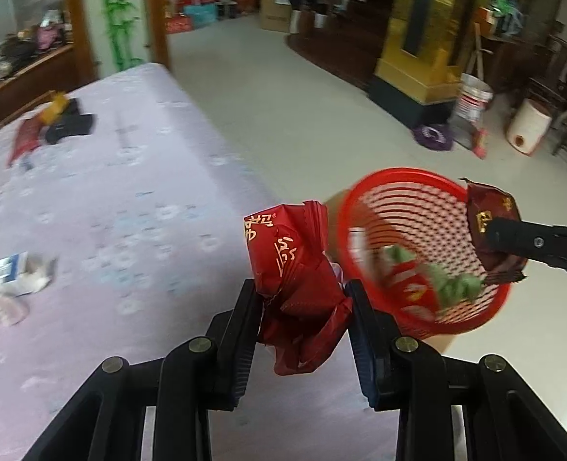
Checking the lilac flowered tablecloth at column 111, row 203 against the spot at pixel column 296, row 93, the one with less depth is the lilac flowered tablecloth at column 111, row 203.
The camera sees the crumpled bright red wrapper at column 293, row 270 at a depth of 0.4 feet.
In terms of distance to the camera, between the spot at pixel column 382, row 70 and the spot at pixel column 354, row 19 the larger belongs to the spot at pixel column 354, row 19.
The lilac flowered tablecloth at column 111, row 203 and the spot at pixel column 454, row 167 are 5.9 feet apart.
The actual distance between the spot at pixel column 354, row 19 and the crumpled bright red wrapper at column 293, row 270 is close to 10.2 feet.
The spot at pixel column 454, row 167 is at a depth of 5.1 feet.
A string stretched from the spot at pixel column 296, row 93 to the spot at pixel column 254, row 405 would measure 6.9 feet.
The vector from the spot at pixel column 341, row 161 to the spot at pixel column 382, row 70 has a length of 2.7 feet.
